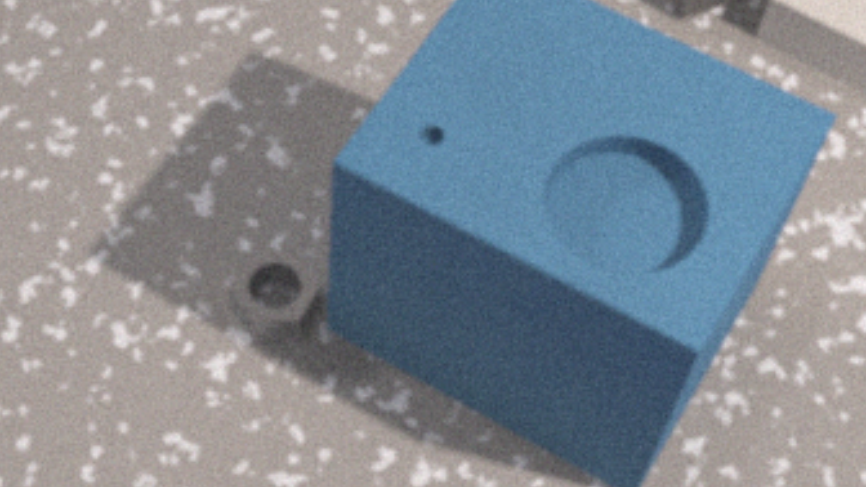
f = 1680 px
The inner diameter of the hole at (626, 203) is 3cm.
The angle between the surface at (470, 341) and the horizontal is 90 degrees.
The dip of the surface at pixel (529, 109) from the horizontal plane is 0 degrees.
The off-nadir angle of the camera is 32 degrees.
